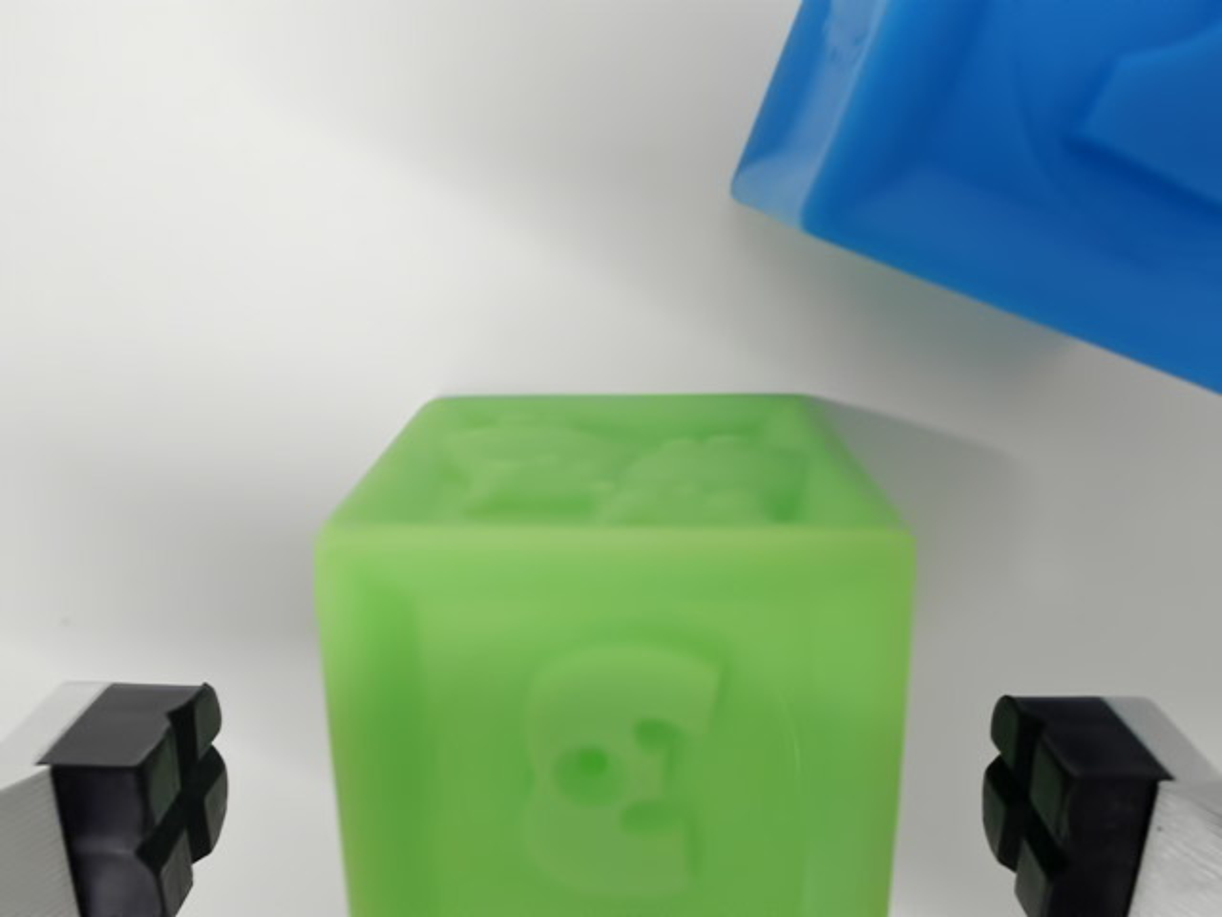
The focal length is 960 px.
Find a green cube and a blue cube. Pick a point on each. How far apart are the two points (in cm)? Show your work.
Green cube: pixel (613, 619), depth ~ 9.0 cm
Blue cube: pixel (1016, 151), depth ~ 7.8 cm
Gap across the image ~ 5.1 cm
Depth gap = 9.0 - 7.8 = 1.2 cm
Total distance = sqrt(gap across the image**2 + depth gap**2) = sqrt(5.1**2 + 1.2**2) = 5.2 cm
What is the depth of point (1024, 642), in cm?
14.4
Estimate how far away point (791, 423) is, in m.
0.122
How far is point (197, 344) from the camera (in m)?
0.133
